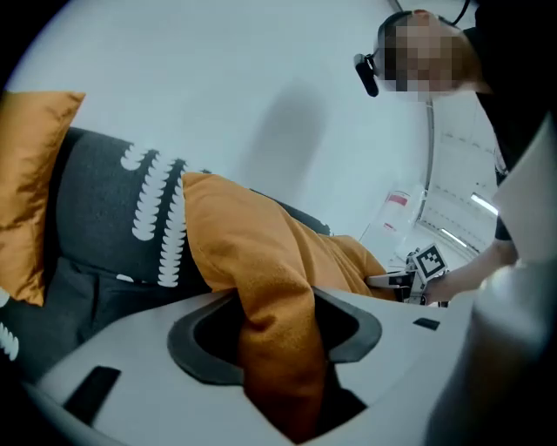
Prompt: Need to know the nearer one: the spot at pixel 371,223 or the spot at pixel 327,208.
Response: the spot at pixel 327,208

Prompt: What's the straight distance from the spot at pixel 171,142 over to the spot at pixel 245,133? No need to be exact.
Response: 0.18 m

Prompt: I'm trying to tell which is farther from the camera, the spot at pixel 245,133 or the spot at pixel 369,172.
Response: the spot at pixel 369,172

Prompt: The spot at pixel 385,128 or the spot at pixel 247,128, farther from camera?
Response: the spot at pixel 385,128

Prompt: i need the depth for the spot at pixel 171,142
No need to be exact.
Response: 0.22 m

